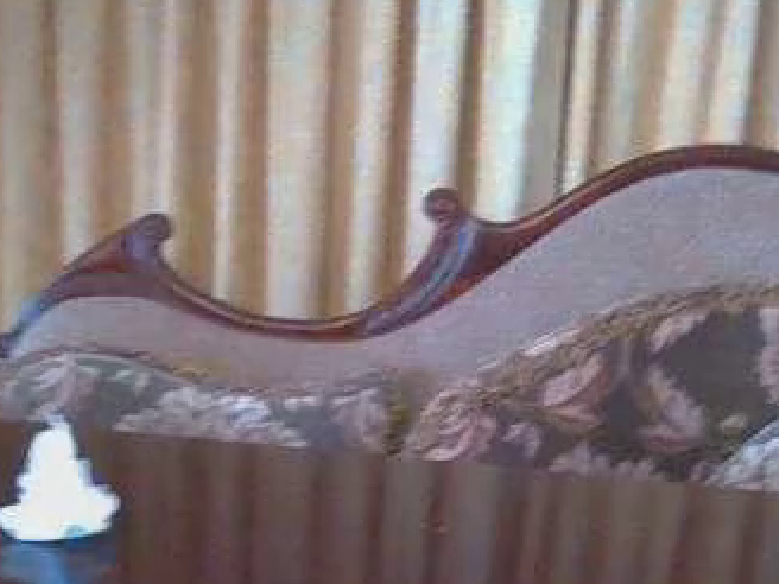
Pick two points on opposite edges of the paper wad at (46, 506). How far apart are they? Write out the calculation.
Actual size ≈ 4.9 cm
Opposite edges: (15, 538), (89, 464)
Size in pixels = √((89 − 15)² + (538 − 464)²) = 105 px
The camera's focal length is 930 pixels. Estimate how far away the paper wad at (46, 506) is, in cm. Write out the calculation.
Distance = focal length × actual size ÷ size in pixels = 930 × 4.9 ÷ 105 = 43.4 cm
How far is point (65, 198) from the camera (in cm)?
235.4
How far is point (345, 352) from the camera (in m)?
1.764
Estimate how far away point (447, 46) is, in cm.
211.1
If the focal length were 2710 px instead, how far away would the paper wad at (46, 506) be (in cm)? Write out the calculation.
Distance = focal length × actual size ÷ size in pixels = 2710 × 4.9 ÷ 105 = 126.5 cm
